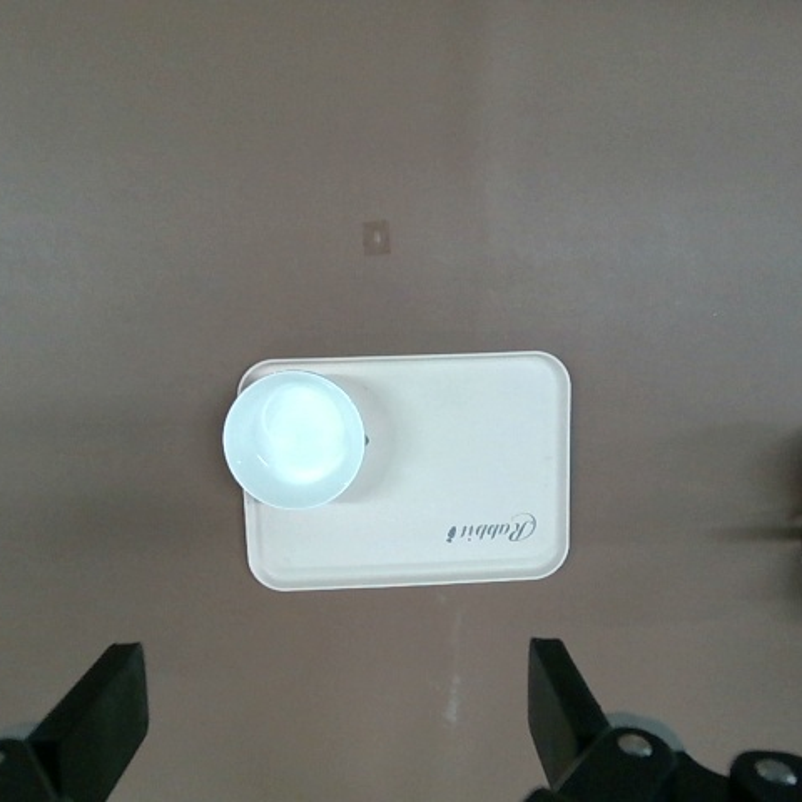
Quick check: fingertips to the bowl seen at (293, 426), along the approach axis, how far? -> Looks like 42.0 centimeters.
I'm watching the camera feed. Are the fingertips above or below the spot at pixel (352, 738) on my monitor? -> The fingertips appear above the spot at pixel (352, 738) in the picture.
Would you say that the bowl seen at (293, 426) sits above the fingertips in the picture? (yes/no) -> Yes.
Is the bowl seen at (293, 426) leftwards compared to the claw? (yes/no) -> Yes
